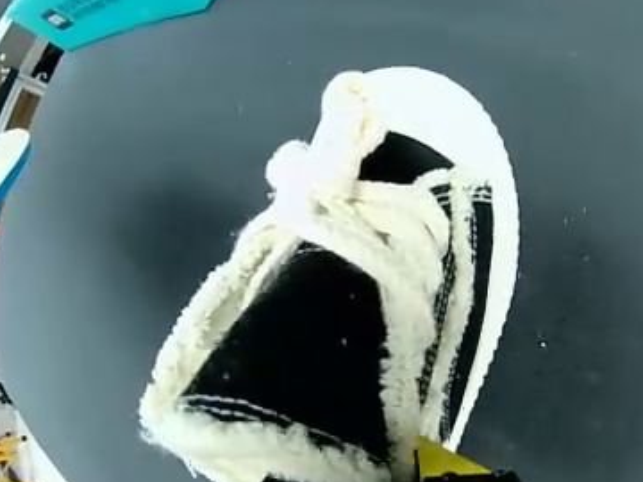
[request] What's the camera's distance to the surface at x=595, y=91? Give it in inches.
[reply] Approx. 6 in
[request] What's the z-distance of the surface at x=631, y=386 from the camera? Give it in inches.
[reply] Approx. 5 in
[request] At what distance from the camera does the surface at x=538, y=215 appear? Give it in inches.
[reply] Approx. 6 in
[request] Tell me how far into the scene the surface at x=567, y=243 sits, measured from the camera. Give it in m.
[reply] Approx. 0.15 m
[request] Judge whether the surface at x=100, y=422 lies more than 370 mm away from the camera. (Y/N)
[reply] N
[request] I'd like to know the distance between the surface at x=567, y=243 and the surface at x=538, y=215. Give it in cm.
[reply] Approx. 2 cm
